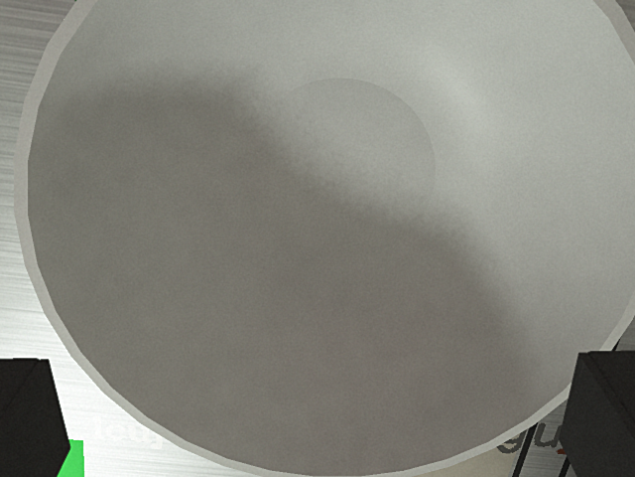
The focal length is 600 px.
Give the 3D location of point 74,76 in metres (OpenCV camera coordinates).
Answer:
(-0.053, -0.036, 0.133)

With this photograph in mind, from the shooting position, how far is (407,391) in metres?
0.187

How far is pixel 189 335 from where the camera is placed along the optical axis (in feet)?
0.600

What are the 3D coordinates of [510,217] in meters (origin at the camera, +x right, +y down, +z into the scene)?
(0.059, -0.006, 0.180)

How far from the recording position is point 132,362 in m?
0.166

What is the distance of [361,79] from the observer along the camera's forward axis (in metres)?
0.175

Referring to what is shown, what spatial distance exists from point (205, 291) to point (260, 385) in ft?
0.111

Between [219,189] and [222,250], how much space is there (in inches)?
0.79

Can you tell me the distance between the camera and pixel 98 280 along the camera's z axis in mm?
163

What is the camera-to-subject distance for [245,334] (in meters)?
0.193

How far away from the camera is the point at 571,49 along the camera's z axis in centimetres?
13.8

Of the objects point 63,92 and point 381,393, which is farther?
point 381,393

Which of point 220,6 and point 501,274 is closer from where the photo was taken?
point 220,6

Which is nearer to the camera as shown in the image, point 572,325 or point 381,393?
point 572,325

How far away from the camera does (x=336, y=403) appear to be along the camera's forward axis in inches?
7.40

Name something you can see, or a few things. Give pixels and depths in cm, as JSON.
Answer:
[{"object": "bowl", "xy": [340, 218], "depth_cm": 19.3}]

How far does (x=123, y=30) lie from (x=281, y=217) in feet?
0.252

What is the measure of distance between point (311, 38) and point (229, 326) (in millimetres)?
91
